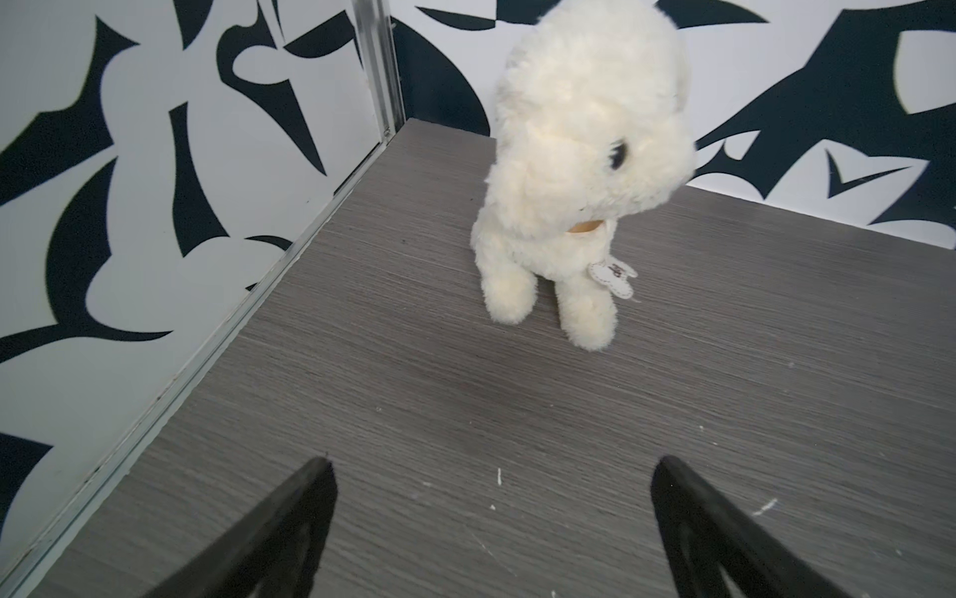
**tool tip to the white plush dog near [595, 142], distance please**
13.9 cm.

